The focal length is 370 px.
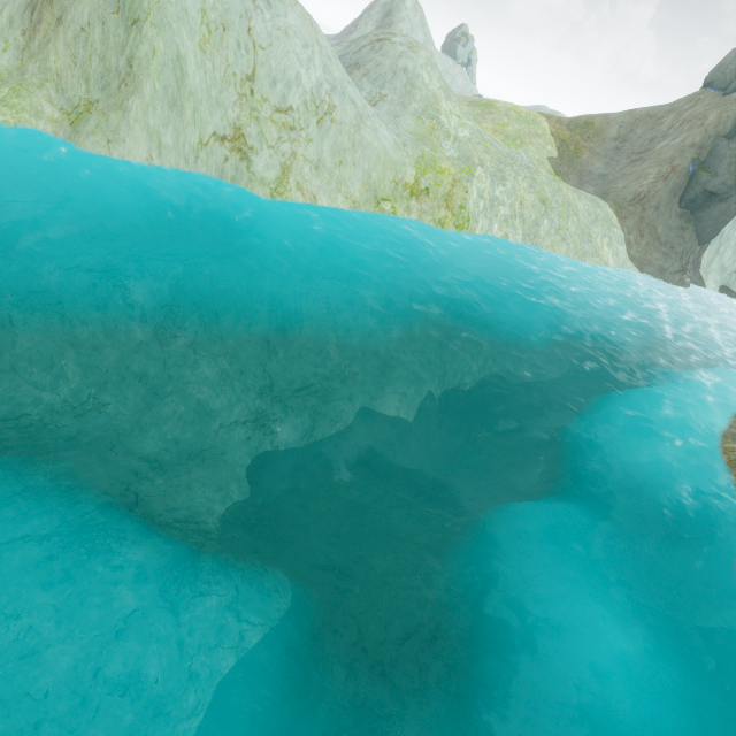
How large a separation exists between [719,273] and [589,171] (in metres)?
16.8

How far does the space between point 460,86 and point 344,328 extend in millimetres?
71552

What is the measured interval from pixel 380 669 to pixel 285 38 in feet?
84.8

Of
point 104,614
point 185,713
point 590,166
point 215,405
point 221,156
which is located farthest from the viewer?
point 590,166

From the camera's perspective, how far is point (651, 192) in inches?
1323

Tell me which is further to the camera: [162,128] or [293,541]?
[162,128]

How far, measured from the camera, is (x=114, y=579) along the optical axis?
7828 millimetres

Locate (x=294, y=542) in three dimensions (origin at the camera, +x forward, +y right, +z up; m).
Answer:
(13.98, -2.77, -6.62)

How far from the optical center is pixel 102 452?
1238 cm

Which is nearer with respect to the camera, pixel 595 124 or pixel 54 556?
pixel 54 556

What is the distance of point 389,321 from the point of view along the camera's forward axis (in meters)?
20.9

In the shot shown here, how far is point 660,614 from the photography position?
9.70 m

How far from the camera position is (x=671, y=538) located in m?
12.4

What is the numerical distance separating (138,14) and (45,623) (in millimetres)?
21142

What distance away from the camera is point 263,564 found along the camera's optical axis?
34.9 feet

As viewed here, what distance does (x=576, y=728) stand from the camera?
7949 mm

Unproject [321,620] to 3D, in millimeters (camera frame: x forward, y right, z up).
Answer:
(10148, -1284, -6961)

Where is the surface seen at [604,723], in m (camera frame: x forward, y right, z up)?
(7.73, 4.96, -7.47)

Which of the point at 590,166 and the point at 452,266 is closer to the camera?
the point at 452,266

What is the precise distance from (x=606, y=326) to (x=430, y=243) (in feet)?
54.8

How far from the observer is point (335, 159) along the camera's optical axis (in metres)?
20.5

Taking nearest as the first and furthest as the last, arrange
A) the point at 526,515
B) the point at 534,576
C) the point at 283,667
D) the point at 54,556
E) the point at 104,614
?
1. the point at 104,614
2. the point at 54,556
3. the point at 283,667
4. the point at 534,576
5. the point at 526,515

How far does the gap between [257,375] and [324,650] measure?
11.3 meters
